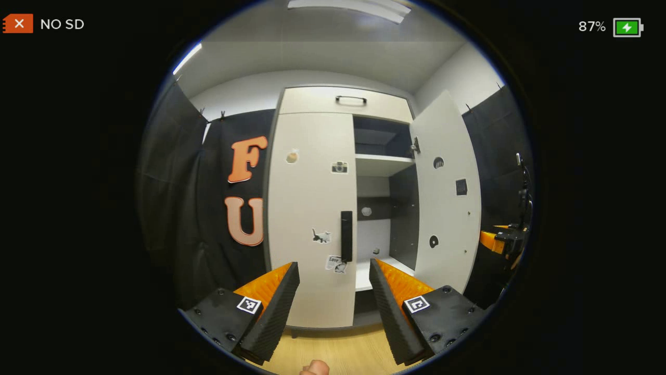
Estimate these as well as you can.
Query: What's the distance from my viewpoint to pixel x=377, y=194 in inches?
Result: About 28.6 inches.
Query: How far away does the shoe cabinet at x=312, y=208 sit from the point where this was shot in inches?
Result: About 20.3 inches.
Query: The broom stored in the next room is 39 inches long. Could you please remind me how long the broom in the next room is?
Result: 39 inches
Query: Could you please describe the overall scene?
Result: A fisheye view shows a tall, pale cabinet with stickers on its doors, standing on a light wooden floor between dark curtains. Two black and orange gripper fingers with square markers reach in from the bottom. Camera status icons appear in the upper corners of the picture.
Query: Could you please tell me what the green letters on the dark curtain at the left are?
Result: The letters are orange, reading F and U.
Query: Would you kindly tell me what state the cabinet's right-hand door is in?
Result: The right-hand door is swung open.
